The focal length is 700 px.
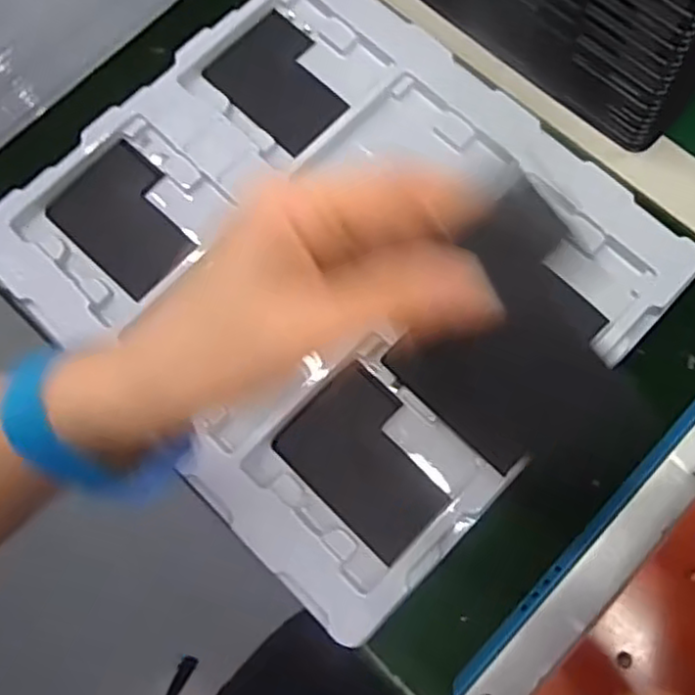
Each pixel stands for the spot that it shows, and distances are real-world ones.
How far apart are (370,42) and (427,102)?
0.175 ft

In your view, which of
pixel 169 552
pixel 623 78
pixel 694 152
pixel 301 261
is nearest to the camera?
pixel 301 261

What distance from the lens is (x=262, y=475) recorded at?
0.368 m

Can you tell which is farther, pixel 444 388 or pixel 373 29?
pixel 373 29

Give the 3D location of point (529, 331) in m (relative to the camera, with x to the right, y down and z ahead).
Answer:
(0.100, -0.009, 0.374)

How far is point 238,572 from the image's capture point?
51.7 cm

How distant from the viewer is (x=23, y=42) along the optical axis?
16.87 inches

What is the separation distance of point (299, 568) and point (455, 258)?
206 millimetres

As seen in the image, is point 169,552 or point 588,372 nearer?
point 588,372

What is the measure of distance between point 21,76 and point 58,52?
27 mm

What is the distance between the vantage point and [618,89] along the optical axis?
0.366 m

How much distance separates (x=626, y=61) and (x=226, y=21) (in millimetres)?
244

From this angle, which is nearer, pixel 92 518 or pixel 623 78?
pixel 623 78

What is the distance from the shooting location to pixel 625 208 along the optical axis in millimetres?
374

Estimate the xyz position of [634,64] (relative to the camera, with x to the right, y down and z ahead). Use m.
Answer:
(0.151, -0.149, 0.347)

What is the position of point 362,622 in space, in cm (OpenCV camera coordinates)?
(0.8, 13.3, 34.2)

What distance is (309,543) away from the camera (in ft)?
1.178

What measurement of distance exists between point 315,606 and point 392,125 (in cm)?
27.1

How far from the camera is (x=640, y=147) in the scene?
0.403 meters

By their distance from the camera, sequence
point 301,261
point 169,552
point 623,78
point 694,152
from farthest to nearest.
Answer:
point 169,552 → point 694,152 → point 623,78 → point 301,261

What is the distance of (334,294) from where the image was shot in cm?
22.0

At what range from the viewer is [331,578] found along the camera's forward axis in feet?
1.156

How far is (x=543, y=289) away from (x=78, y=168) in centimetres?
28.3
